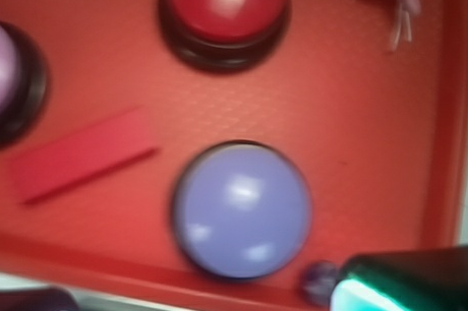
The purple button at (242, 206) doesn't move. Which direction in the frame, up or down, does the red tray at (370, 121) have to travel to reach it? Down
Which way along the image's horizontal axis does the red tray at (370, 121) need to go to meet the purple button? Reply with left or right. Left
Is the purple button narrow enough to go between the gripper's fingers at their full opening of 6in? Yes
